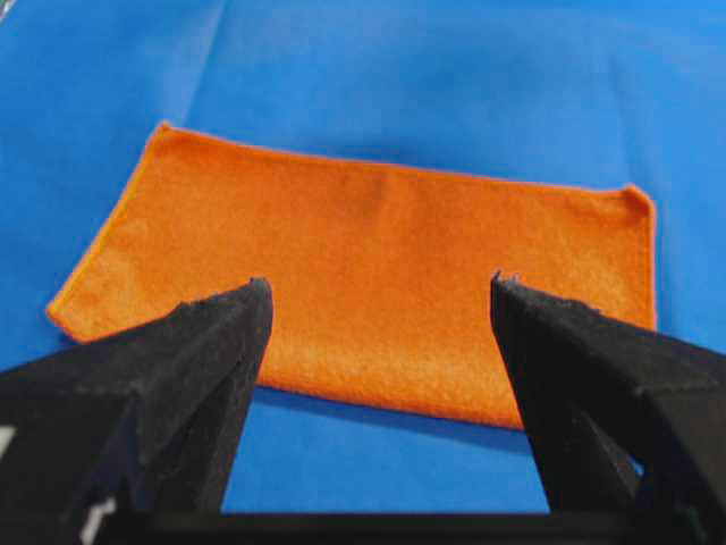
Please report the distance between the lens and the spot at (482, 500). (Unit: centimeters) 31.3 cm
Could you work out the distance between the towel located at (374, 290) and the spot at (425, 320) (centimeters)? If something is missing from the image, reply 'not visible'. 3.3 cm
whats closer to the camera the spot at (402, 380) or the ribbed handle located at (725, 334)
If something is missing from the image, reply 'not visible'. not visible
